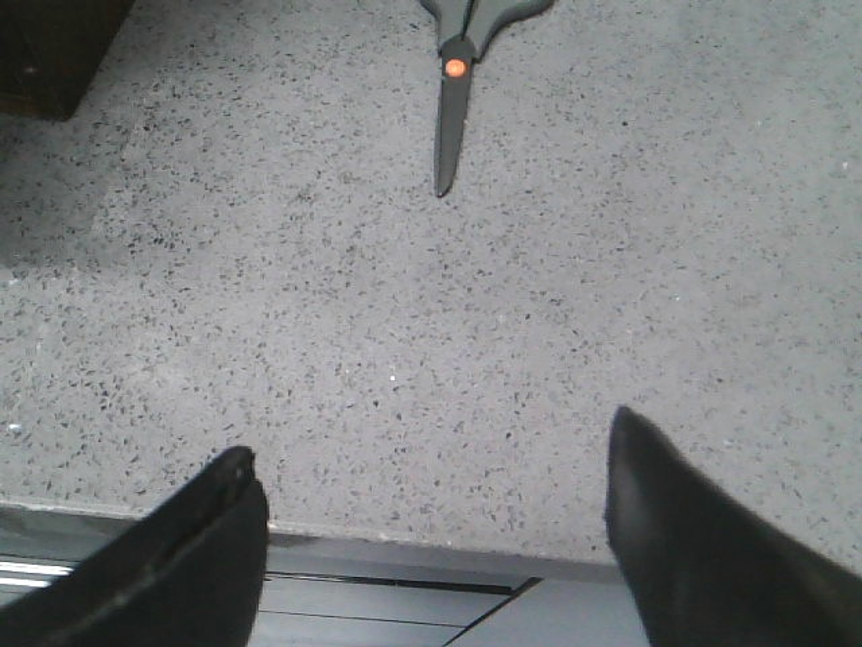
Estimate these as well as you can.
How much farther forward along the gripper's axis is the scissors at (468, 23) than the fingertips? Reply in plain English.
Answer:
Approx. 295 millimetres.
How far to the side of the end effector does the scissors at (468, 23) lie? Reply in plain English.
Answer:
It's 17 millimetres to the right.
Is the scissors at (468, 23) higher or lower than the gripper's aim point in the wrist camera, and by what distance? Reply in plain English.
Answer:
I'd say 88 millimetres up.
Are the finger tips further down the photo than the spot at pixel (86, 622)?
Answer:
No.
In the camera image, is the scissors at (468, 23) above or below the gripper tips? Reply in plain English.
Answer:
The scissors at (468, 23) appears above the gripper tips in the camera image.
